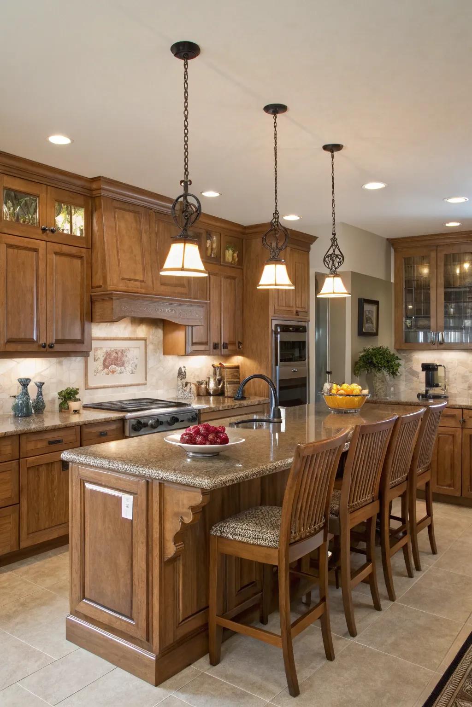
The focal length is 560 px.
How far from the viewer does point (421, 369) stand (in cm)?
593

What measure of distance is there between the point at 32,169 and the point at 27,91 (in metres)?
1.20

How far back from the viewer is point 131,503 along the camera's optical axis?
7.81ft

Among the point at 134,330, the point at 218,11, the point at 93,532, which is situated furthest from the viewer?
the point at 134,330

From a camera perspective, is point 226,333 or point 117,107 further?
point 226,333

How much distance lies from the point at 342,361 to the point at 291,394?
2.57ft

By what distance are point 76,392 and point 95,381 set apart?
45 cm

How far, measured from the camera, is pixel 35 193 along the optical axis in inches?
159

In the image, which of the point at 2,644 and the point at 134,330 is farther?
the point at 134,330

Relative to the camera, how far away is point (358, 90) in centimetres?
281

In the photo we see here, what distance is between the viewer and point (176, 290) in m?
5.09

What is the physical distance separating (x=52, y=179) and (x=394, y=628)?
12.1 feet

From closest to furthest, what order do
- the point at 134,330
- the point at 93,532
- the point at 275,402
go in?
1. the point at 93,532
2. the point at 275,402
3. the point at 134,330

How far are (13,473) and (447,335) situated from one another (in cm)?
489

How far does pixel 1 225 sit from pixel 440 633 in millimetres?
3601

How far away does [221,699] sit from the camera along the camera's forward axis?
2.20 metres

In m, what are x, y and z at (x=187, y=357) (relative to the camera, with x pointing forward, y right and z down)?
(5.69, -0.50, 0.04)

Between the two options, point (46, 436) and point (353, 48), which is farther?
point (46, 436)

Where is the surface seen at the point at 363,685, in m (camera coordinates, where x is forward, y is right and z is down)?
(2.31, 0.53, 1.38)

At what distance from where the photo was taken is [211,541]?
2396 millimetres

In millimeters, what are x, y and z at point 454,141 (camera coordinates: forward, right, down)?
(3520, 1380, -1345)

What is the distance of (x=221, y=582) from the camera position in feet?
8.43

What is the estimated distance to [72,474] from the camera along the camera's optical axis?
2.65 metres
